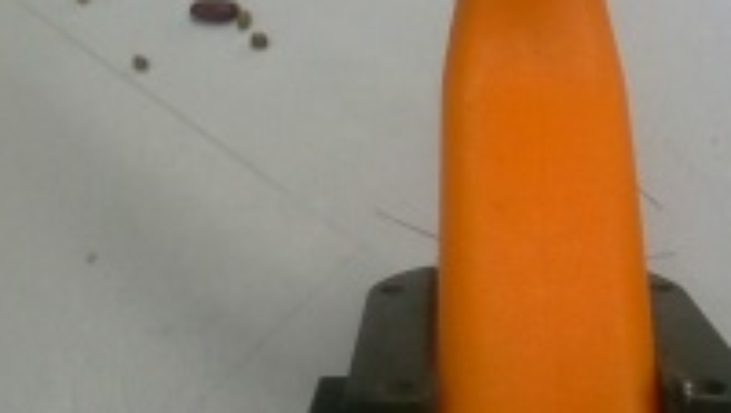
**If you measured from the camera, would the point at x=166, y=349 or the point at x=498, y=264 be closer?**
The point at x=498, y=264

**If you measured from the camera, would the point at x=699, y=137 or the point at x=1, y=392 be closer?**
The point at x=1, y=392

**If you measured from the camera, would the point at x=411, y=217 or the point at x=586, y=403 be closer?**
The point at x=586, y=403

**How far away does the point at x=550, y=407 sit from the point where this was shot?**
Approximately 7.8 cm

